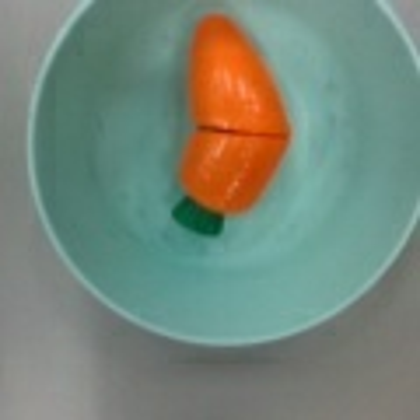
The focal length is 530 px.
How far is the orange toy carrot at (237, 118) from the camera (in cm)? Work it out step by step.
Actual span ≈ 5.9 cm
Endpoints: (229, 210), (245, 40)
Apparent span = √((245 − 229)² + (210 − 40)²) = 171 px
Depth = focal length × actual span / apparent span = 530 × 5.9 / 171 = 18.3 cm
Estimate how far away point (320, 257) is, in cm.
20.3
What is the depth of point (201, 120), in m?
0.184
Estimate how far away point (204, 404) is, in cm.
24.9
